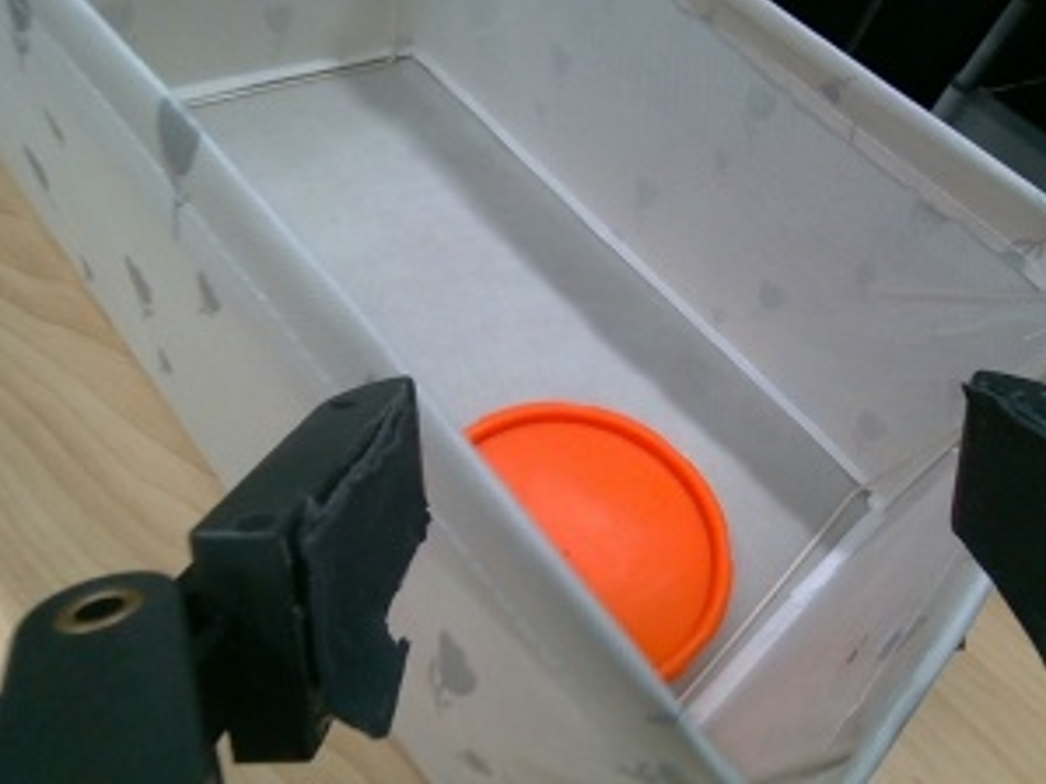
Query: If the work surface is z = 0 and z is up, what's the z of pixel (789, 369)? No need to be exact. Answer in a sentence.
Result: It's 23 mm up.
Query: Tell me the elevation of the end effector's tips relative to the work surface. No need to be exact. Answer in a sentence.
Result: I'd estimate 245 mm.
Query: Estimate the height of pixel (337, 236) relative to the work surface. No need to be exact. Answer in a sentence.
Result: Its height is 0 mm.
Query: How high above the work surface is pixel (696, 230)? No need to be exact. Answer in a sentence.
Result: It's 52 mm up.
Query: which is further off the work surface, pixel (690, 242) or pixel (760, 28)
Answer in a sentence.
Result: Pixel (760, 28) is higher.
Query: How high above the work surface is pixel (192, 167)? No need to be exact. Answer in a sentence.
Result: It's 186 mm up.
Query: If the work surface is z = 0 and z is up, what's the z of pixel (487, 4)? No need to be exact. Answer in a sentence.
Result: Its height is 79 mm.
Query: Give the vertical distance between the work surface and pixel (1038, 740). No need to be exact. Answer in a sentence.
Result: Its height is 0 mm.
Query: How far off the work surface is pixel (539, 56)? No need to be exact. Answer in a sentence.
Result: It's 75 mm up.
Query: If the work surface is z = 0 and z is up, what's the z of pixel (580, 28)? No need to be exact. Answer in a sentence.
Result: It's 109 mm up.
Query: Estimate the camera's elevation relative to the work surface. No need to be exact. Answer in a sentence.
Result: The camera is at 330 mm.
